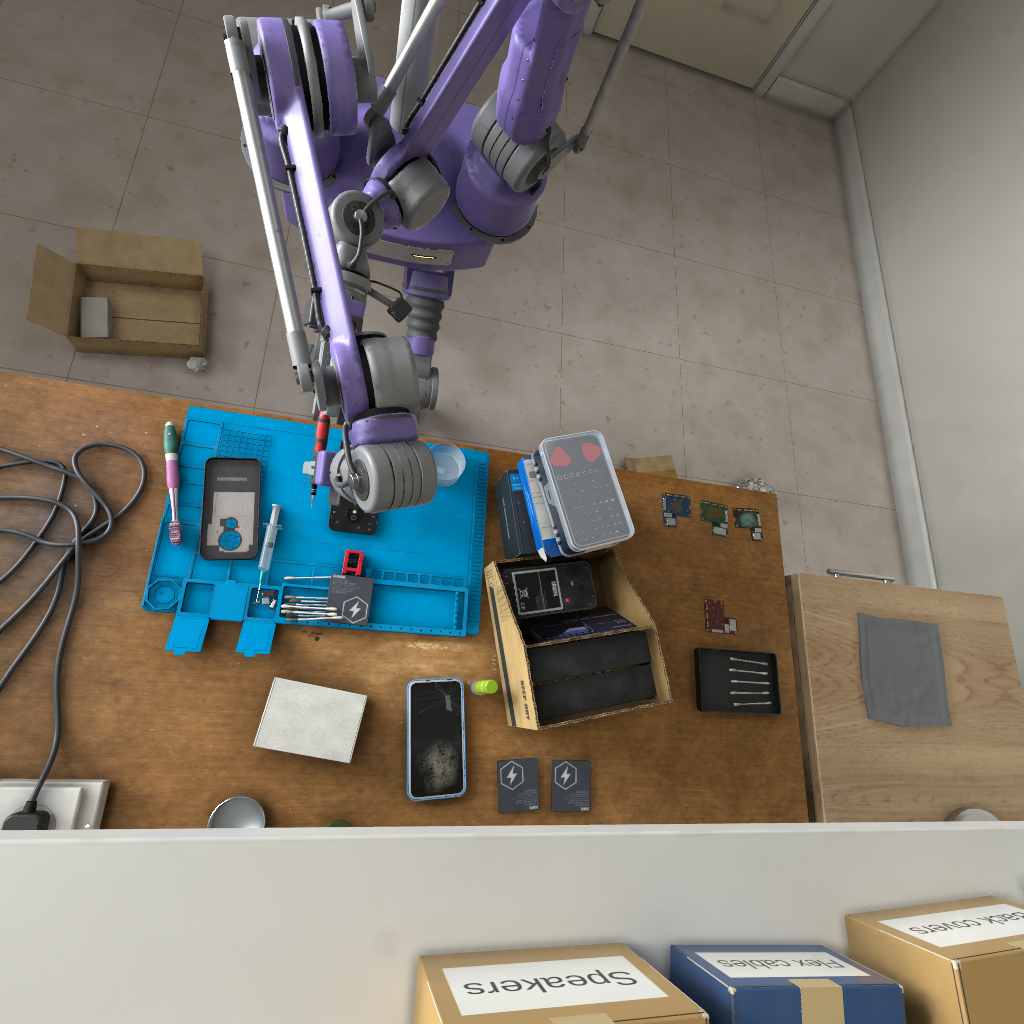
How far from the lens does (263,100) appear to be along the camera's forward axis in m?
0.602

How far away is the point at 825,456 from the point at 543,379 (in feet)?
3.628

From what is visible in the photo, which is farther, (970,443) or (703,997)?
(970,443)

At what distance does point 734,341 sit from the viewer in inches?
87.95

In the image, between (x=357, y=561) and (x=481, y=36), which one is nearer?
(x=481, y=36)

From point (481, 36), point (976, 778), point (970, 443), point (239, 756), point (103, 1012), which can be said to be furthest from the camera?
point (970, 443)

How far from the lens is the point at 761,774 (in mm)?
956

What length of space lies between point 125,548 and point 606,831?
0.737 m

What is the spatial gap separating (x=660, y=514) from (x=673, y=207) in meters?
1.813

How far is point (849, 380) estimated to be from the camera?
92.47 inches

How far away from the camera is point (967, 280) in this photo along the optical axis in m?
2.081

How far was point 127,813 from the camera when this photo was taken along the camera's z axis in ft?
2.333

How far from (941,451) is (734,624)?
5.282 ft

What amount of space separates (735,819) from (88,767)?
89.3 cm

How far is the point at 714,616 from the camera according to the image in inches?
39.87

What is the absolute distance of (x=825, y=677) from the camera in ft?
3.418

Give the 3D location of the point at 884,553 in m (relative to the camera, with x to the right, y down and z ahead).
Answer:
(1.339, 0.149, 2.146)

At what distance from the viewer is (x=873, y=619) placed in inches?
43.29

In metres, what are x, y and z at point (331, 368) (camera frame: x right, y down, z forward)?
(-0.177, -0.141, 0.585)

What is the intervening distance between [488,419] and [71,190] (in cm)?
133.1

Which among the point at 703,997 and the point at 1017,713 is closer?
the point at 703,997

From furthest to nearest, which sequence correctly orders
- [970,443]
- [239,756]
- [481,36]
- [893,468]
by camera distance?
[893,468] → [970,443] → [239,756] → [481,36]

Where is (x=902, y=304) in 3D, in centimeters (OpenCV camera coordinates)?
(152.2, -80.9, 232.7)
